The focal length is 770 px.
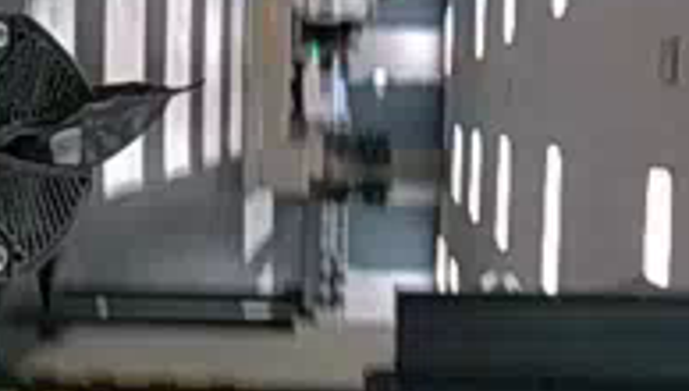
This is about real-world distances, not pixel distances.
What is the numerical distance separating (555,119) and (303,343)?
4.394 meters

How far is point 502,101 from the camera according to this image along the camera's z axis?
866.1 centimetres

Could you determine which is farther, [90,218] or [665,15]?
[665,15]

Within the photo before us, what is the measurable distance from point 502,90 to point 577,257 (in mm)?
3394

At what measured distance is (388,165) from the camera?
13.563m

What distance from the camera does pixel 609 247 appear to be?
5013 millimetres

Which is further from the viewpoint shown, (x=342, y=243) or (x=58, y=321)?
(x=342, y=243)

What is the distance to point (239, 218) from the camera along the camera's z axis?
629.7cm

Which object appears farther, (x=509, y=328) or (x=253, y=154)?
(x=253, y=154)

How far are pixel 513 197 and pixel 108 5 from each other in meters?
5.569

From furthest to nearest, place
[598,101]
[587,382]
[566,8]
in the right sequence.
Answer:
[566,8] > [598,101] > [587,382]

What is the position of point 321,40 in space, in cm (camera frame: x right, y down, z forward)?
(-29.1, -192.4, 943.9)

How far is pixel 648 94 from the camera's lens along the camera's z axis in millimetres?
4416

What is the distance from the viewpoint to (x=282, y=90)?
709.5 centimetres

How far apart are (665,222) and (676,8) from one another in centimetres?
113.3

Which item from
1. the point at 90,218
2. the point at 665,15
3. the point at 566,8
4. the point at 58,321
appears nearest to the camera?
the point at 58,321

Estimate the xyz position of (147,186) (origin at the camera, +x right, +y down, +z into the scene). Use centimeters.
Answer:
(-96.2, -4.7, 374.0)

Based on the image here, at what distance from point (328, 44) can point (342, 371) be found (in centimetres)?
735.7

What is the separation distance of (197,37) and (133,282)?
5.647 feet

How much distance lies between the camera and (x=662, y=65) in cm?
418.3

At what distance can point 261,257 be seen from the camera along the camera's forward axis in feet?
24.608

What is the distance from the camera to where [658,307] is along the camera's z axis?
161.3 cm

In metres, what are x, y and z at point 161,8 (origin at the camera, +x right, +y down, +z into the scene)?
(-0.934, -0.954, 3.857)
